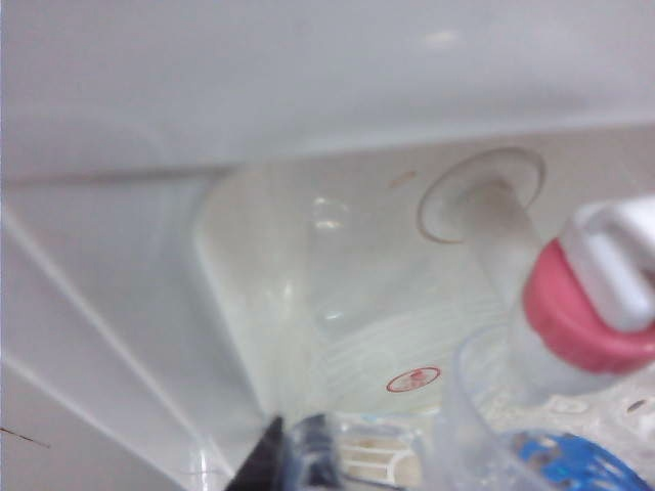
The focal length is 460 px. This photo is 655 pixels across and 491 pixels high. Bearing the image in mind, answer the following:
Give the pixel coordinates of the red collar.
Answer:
(573,321)

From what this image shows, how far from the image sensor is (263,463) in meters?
0.081
